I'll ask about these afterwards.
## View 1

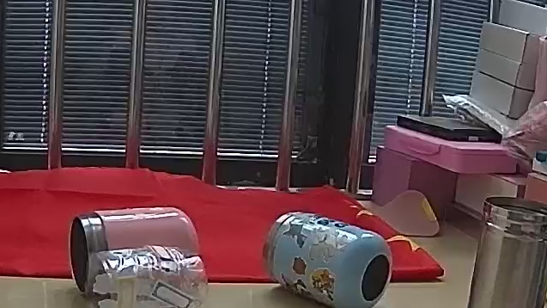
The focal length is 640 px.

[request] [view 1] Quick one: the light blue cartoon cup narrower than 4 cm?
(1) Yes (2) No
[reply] 2
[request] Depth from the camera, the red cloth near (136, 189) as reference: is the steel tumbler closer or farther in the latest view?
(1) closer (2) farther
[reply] 1
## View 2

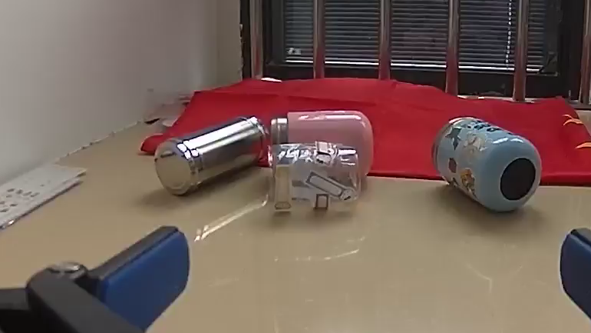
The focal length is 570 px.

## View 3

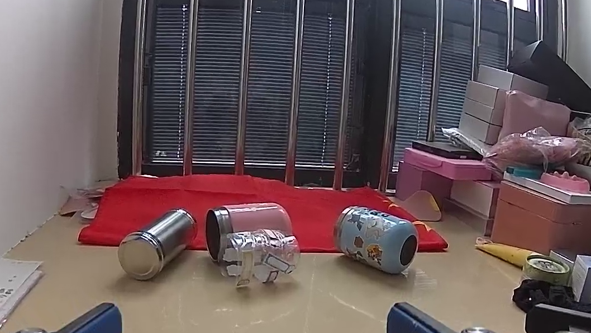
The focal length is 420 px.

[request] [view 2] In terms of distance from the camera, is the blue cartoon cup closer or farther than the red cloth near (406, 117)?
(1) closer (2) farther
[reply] 1
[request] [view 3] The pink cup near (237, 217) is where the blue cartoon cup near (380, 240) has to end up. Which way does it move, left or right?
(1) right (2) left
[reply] 2
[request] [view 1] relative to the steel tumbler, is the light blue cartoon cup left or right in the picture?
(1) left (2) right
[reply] 1
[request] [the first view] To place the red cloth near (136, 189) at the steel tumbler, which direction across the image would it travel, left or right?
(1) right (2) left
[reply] 1
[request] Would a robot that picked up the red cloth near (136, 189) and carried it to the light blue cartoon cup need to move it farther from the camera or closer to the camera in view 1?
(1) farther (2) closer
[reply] 2
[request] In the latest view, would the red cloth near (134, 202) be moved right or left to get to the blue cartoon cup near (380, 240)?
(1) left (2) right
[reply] 2
